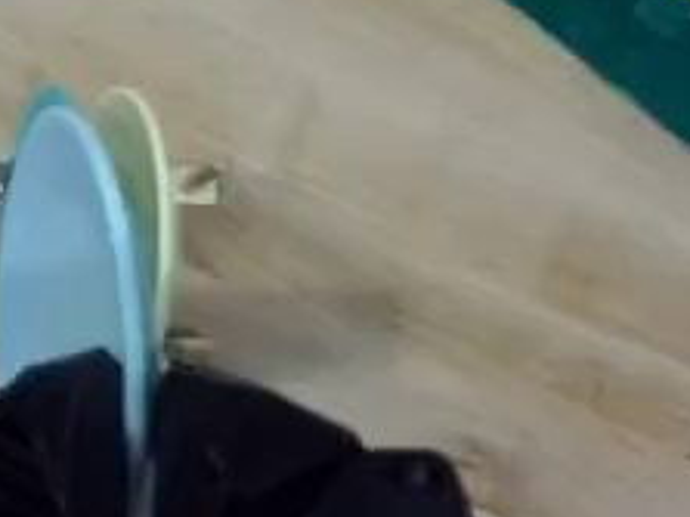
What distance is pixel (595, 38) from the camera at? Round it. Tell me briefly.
The distance from the camera to pixel (595, 38) is 0.52 m.
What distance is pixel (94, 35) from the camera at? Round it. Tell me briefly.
The distance from the camera to pixel (94, 35) is 0.44 m.
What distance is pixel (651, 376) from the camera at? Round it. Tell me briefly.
The distance from the camera to pixel (651, 376) is 0.52 m.
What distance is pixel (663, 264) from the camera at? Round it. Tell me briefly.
The distance from the camera to pixel (663, 264) is 0.52 m.
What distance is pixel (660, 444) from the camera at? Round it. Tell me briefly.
The distance from the camera to pixel (660, 444) is 0.52 m.
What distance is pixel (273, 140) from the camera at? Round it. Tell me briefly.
The distance from the camera to pixel (273, 140) is 0.47 m.
